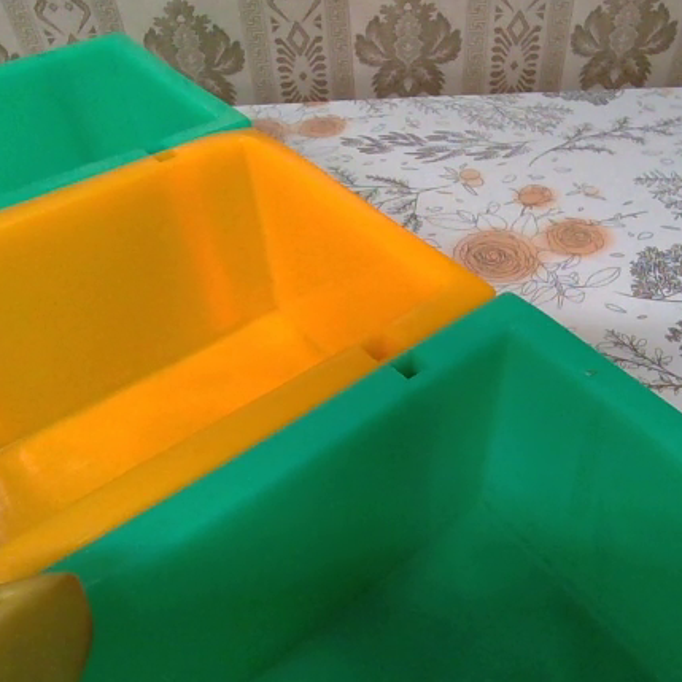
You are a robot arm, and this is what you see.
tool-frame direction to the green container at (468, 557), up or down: Down
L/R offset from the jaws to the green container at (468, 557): Right 23 mm
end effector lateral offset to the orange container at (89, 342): Left 103 mm
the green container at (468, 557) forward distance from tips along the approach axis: 74 mm
